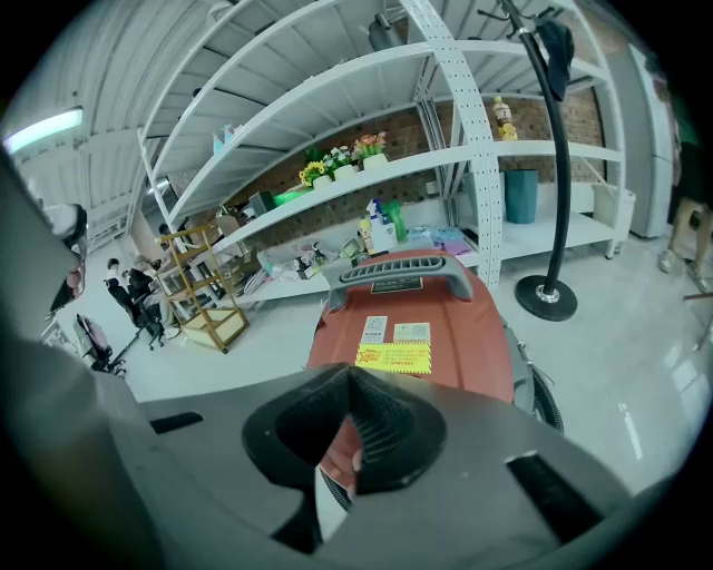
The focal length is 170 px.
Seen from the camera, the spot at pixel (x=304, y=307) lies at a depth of 110 cm.
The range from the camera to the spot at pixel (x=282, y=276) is 109 cm.
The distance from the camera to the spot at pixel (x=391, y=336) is 15 cm.
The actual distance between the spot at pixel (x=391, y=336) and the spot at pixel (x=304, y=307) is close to 102 cm.
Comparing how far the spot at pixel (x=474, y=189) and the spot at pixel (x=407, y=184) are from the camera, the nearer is the spot at pixel (x=474, y=189).
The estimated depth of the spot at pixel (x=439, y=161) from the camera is 47 cm.
